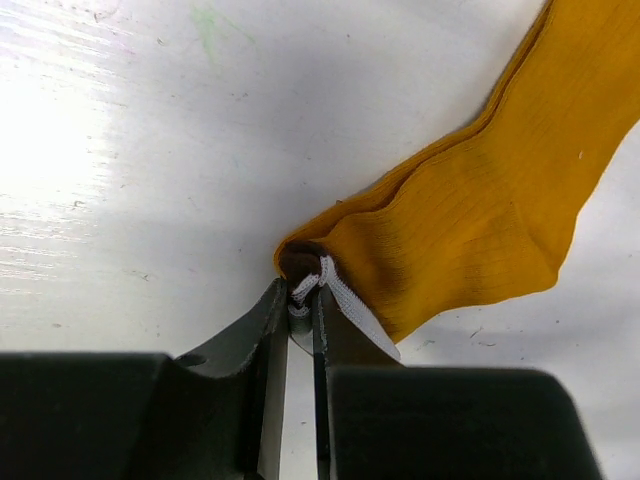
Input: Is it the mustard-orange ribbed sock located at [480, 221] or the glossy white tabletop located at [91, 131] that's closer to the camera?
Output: The glossy white tabletop is the nearer one.
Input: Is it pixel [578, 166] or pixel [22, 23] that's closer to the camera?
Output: Pixel [22, 23] is the nearer one.
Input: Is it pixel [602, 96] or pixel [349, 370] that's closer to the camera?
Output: Pixel [349, 370] is the nearer one.
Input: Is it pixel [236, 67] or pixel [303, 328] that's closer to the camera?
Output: Pixel [236, 67] is the nearer one.
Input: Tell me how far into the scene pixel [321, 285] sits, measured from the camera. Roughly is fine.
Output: I'd say 14 cm.
